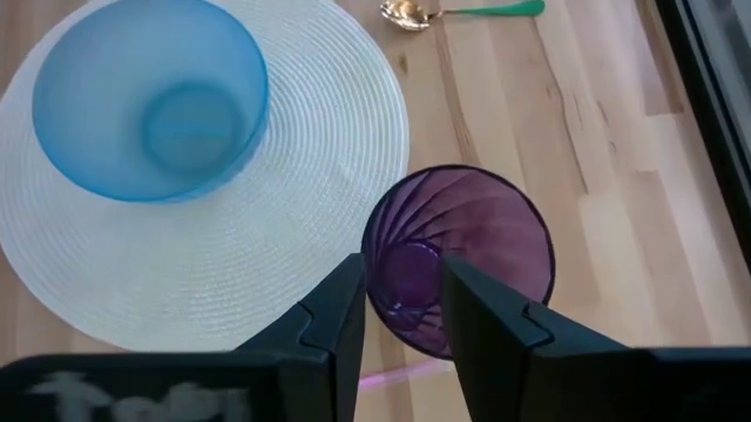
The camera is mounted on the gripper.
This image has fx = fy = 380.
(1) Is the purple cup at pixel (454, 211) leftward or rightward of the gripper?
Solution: The answer is right.
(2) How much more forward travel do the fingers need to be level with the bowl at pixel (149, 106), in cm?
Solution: Approximately 26.0 cm.
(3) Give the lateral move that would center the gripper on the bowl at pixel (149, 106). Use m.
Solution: For the bowl at pixel (149, 106): 0.214 m to the left.
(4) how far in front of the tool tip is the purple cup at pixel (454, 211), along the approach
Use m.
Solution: Around 0.088 m to go.
